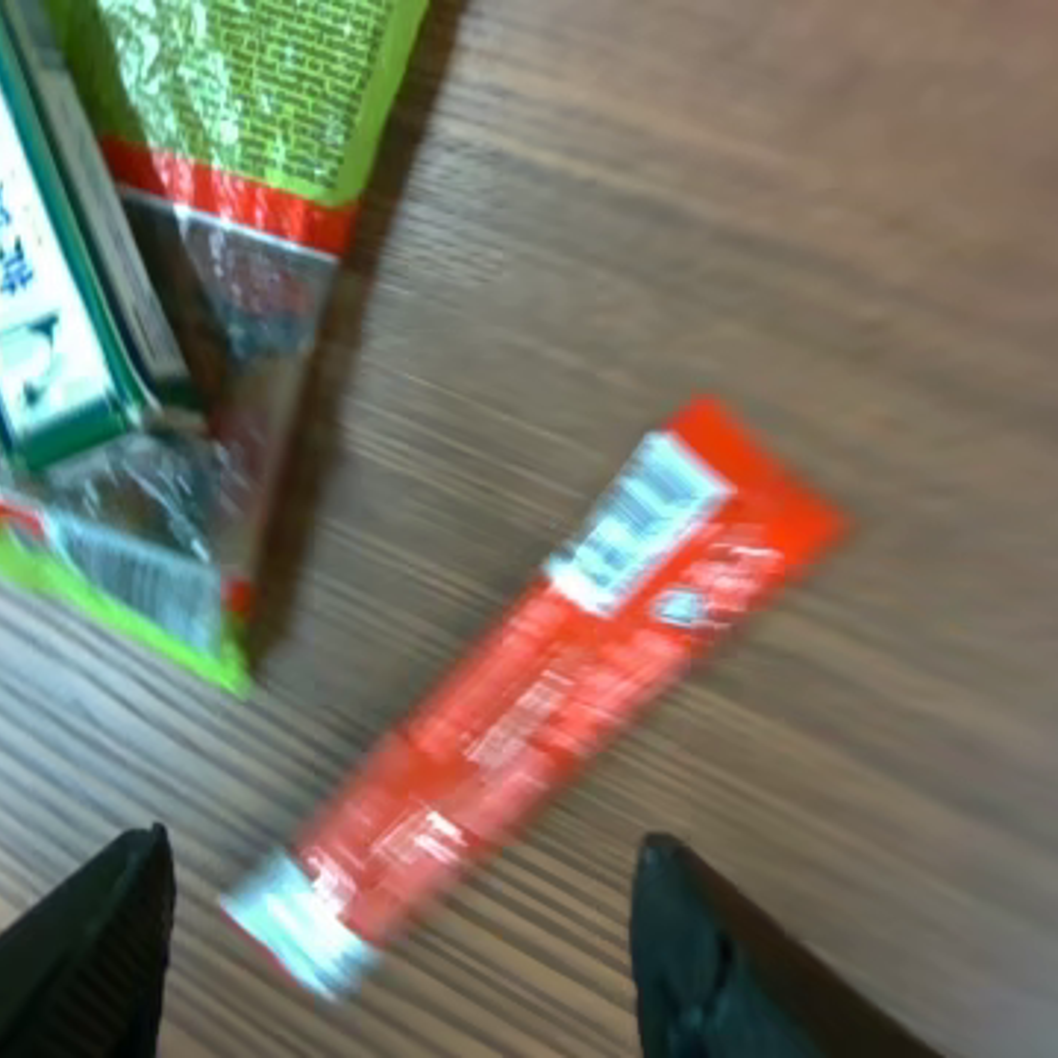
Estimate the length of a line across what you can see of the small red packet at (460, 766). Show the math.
Real size ≈ 14.3 cm
Opposite edges: (273, 954), (768, 459)
Size in pixels = sqrt((768 - 273)^2 + (954 - 459)^2) = 700 px
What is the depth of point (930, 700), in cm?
16.7
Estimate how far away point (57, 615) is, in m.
0.229
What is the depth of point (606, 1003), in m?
0.196
